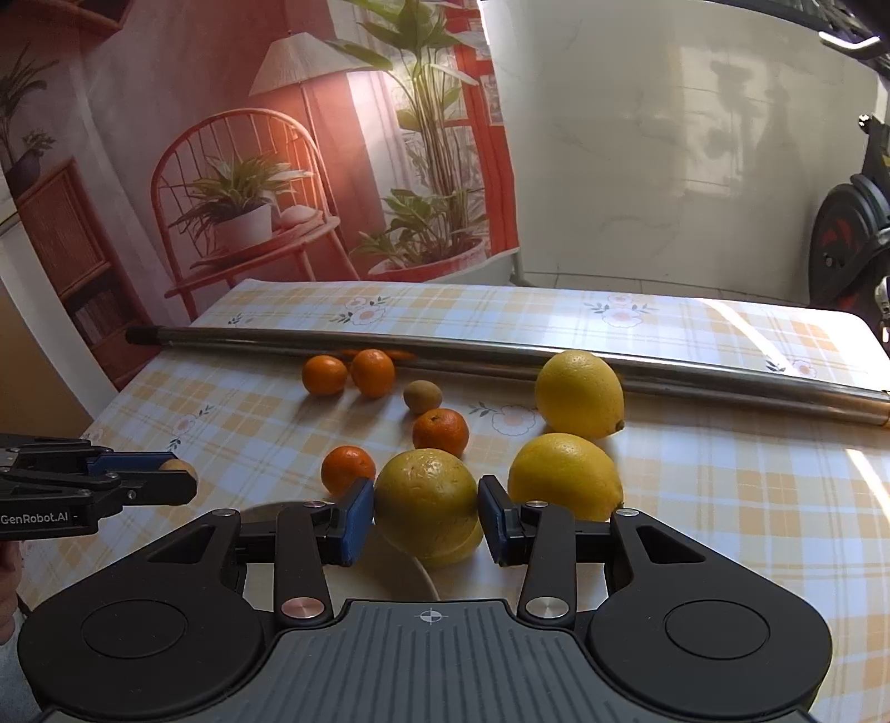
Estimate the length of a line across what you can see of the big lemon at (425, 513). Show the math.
True size ≈ 3.6 cm
Edges: (424, 448), (427, 558)
Size in the image = √((427 − 424)² + (558 − 448)²) = 110 px
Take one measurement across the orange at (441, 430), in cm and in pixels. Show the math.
True size ≈ 3.7 cm
Edges: (414, 425), (468, 436)
Size in the image = √((468 − 414)² + (436 − 425)²) = 55 px
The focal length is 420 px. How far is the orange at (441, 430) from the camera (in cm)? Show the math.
Distance from the camera = focal length × true size / size in the image = 420 × 3.7 / 55 = 28.3 cm
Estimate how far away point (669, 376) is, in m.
0.262
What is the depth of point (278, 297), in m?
0.552
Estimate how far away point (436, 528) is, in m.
0.123
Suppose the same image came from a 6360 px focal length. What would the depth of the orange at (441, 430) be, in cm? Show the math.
Distance from the camera = focal length × true size / size in the image = 6360 × 3.7 / 55 = 427.9 cm
